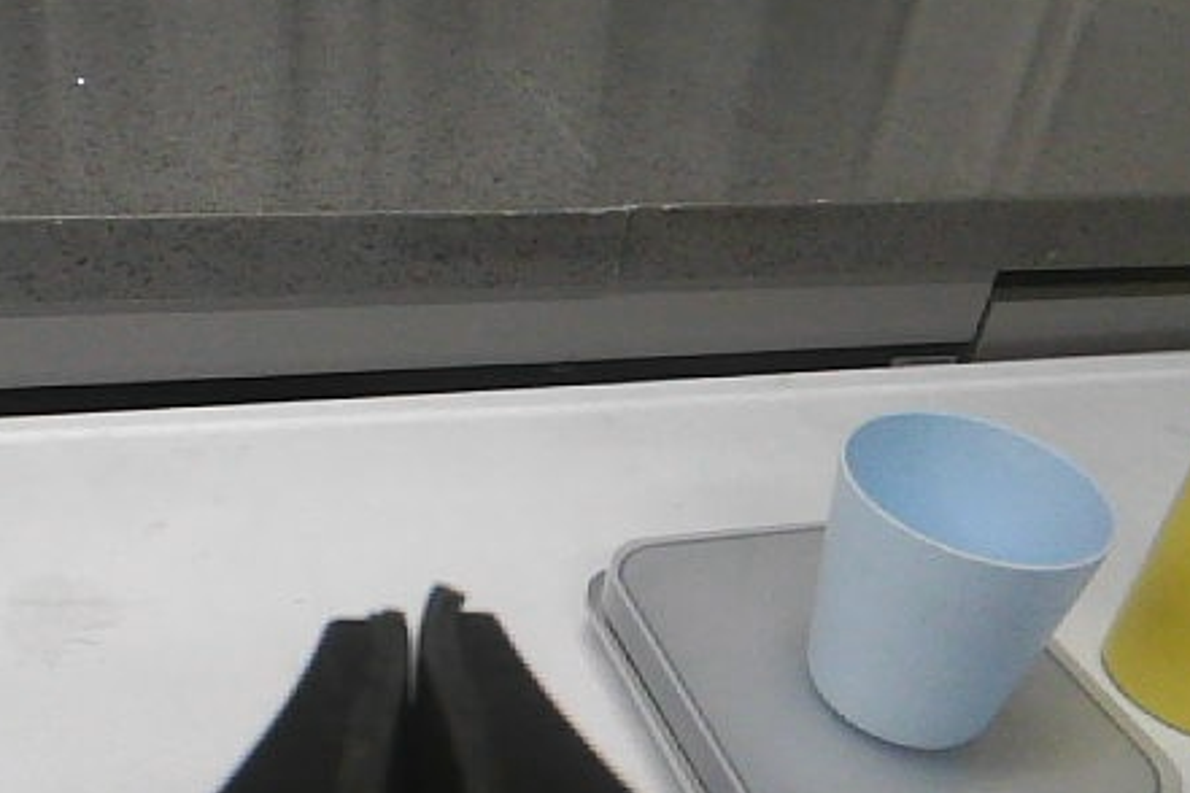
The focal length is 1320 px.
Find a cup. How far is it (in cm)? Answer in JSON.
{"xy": [975, 605], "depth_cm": 36.4}
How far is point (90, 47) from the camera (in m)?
0.702
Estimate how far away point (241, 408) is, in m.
0.599
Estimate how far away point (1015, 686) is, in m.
0.393
